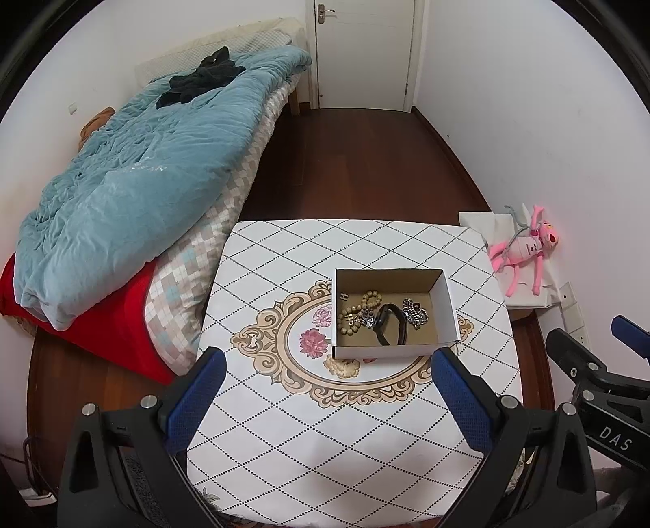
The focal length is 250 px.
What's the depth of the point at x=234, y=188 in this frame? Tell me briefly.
From the viewpoint of this photo, the point at x=234, y=188 is 59.0 cm away.
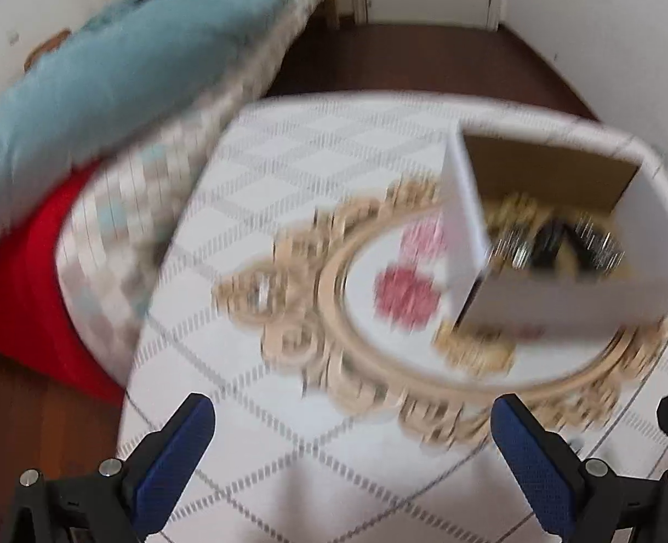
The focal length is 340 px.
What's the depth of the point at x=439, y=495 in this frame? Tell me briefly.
From the viewpoint of this photo, the point at x=439, y=495 is 14.9 cm away.
